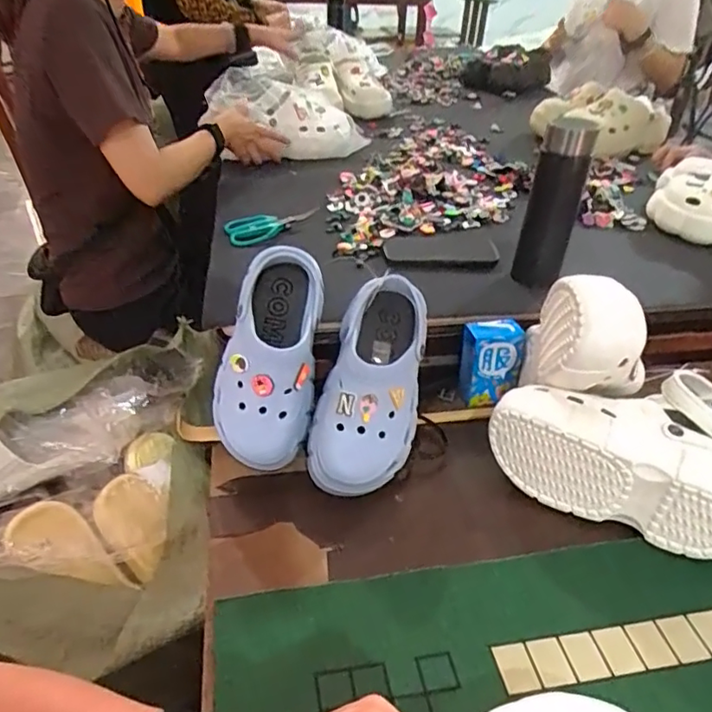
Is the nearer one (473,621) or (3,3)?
(473,621)

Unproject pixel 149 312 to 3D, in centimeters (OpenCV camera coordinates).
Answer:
(-40.5, -8.5, 108.8)

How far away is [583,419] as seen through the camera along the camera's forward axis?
567mm

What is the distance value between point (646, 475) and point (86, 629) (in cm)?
54.4

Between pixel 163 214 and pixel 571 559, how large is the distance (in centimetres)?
87.3

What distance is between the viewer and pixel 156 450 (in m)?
0.669

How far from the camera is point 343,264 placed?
0.820 metres

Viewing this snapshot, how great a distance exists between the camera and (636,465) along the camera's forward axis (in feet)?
1.772

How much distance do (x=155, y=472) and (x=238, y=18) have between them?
4.614 ft

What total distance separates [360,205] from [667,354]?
0.532 metres

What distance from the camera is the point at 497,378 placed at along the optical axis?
732mm

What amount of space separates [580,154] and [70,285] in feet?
2.909

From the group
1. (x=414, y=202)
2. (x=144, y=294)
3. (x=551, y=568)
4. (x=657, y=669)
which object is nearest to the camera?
(x=657, y=669)

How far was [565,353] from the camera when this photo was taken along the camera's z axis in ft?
1.786

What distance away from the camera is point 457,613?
502mm

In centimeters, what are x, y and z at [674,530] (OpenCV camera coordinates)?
(30.8, 17.0, 55.5)

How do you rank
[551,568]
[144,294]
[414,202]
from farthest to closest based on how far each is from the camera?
[144,294] → [414,202] → [551,568]

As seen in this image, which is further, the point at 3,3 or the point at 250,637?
the point at 3,3

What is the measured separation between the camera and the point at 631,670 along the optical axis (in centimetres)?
47.5

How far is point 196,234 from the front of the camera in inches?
41.78

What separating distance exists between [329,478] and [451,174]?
724 millimetres

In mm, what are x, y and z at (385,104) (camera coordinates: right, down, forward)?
(72, -633, 1429)
